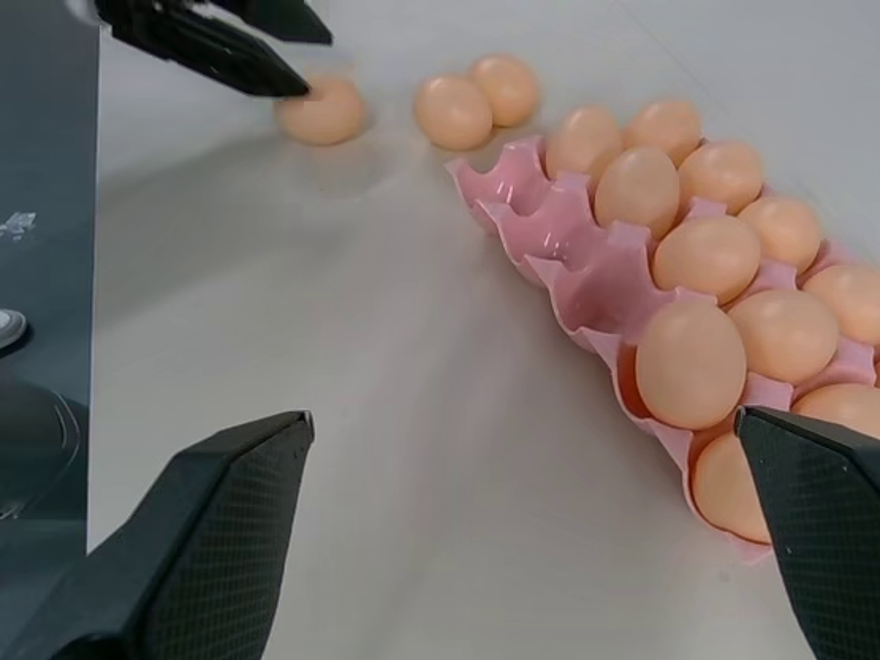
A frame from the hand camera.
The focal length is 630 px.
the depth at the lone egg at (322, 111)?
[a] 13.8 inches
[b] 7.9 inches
a
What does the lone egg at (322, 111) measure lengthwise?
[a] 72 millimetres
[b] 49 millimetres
b
